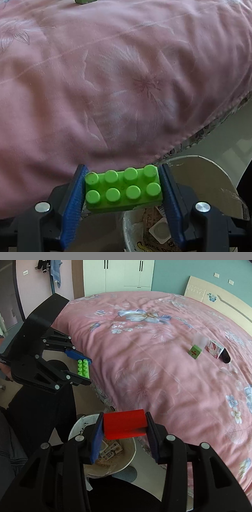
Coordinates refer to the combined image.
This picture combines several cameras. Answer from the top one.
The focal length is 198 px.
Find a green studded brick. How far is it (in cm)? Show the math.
Location: (123, 190)
Opposite edges: (84, 193), (160, 184)
Apparent span = √((160 − 84)² + (193 − 184)²) = 77 px
Actual span ≈ 4.0 cm
Depth = focal length × actual span / apparent span = 198 × 4.0 / 77 = 10.3 cm
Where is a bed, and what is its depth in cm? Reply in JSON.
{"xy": [64, 74], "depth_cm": 19.1}
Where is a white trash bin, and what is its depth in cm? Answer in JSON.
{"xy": [203, 165], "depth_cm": 38.8}
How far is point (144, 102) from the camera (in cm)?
21.5
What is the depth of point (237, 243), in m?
0.06
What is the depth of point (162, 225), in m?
0.52
